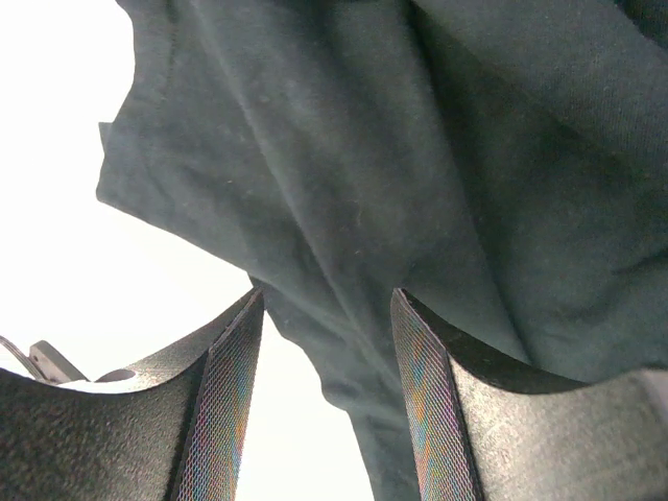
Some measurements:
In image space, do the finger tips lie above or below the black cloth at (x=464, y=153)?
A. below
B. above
A. below
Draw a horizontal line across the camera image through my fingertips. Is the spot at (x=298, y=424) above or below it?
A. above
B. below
B. below
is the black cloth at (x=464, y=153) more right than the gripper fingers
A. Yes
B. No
A. Yes
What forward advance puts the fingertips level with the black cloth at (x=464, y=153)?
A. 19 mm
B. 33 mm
B. 33 mm
